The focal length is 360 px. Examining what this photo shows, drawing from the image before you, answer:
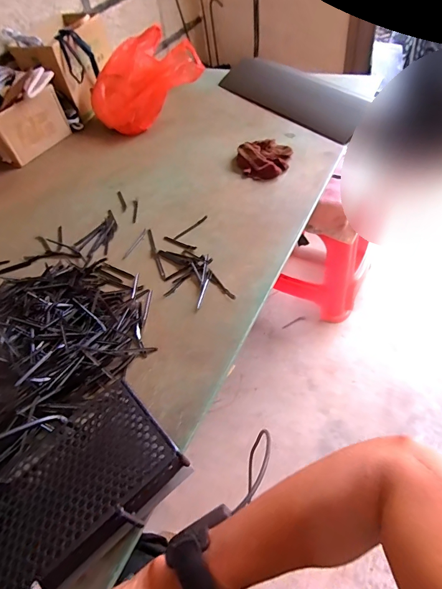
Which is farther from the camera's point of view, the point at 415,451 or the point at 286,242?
the point at 286,242

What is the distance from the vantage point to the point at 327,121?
1.31m

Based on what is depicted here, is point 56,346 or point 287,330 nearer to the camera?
point 56,346

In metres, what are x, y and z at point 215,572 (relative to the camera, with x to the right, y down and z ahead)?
(-0.004, 0.210, 0.272)

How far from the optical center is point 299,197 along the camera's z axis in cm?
83.2

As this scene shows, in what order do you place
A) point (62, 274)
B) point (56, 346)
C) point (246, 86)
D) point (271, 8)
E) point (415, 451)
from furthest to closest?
point (271, 8), point (246, 86), point (62, 274), point (56, 346), point (415, 451)

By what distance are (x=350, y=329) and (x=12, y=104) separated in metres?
1.28

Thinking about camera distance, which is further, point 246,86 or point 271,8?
point 271,8

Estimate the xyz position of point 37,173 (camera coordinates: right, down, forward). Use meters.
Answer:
(-0.541, -0.357, 1.062)

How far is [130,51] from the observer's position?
1.18 meters

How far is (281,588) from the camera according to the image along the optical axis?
85.5 cm

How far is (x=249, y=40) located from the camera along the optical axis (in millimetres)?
1718

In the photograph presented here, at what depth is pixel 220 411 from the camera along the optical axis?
111.6cm

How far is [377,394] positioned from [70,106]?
4.498 ft

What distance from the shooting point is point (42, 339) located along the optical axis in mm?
598

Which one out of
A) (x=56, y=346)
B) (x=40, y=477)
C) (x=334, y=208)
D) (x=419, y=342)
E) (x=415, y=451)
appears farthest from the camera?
(x=419, y=342)

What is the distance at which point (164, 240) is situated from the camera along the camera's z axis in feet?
2.69

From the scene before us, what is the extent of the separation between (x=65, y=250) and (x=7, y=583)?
0.63 metres

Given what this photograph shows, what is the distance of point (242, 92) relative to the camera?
1.33m

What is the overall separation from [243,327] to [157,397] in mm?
184

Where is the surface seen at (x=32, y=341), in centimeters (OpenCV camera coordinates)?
(-31.0, 7.7, 59.3)

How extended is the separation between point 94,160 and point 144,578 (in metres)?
1.04

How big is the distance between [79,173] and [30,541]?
2.953ft
